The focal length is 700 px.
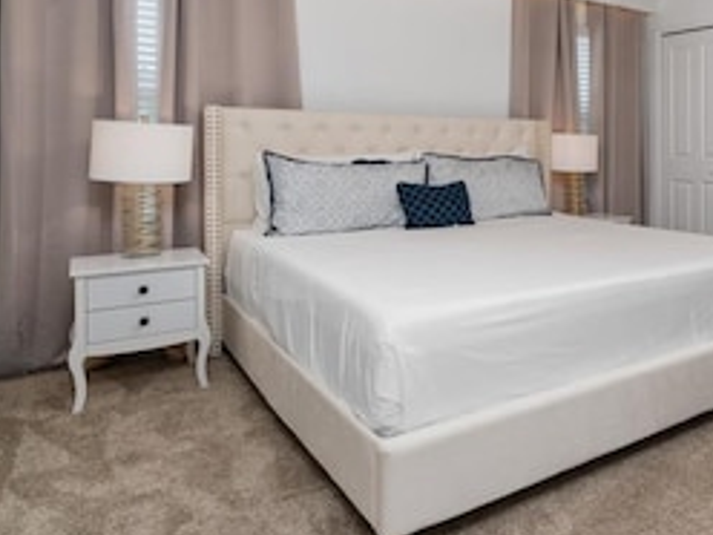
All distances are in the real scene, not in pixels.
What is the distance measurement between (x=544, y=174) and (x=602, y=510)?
9.65 ft

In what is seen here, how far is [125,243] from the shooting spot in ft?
12.4

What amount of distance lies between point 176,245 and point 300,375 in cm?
162

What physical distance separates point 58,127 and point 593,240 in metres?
2.51

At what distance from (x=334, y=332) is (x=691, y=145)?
382cm

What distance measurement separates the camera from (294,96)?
13.5 ft

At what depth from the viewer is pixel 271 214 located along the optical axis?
365 centimetres

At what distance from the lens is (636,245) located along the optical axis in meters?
2.83

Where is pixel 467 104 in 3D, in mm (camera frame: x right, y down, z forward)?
(752, -1093, 4623)

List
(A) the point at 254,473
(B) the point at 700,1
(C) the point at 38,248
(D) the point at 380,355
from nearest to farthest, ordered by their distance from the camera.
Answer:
(D) the point at 380,355 → (A) the point at 254,473 → (C) the point at 38,248 → (B) the point at 700,1

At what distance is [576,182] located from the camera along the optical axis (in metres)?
4.80

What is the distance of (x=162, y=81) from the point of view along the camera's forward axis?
3824mm

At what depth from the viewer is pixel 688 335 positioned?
2393 millimetres

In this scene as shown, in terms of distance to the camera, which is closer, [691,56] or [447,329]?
[447,329]

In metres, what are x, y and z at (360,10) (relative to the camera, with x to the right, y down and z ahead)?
(0.05, -1.56, 4.27)

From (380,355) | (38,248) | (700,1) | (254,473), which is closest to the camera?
(380,355)

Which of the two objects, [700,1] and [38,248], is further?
[700,1]

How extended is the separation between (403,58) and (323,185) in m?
1.27

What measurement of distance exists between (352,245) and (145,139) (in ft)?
3.27

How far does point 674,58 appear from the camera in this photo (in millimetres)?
4944

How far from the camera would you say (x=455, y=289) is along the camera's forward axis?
2206 mm

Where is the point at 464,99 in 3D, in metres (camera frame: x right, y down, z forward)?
(0.73, -1.13, 4.60)
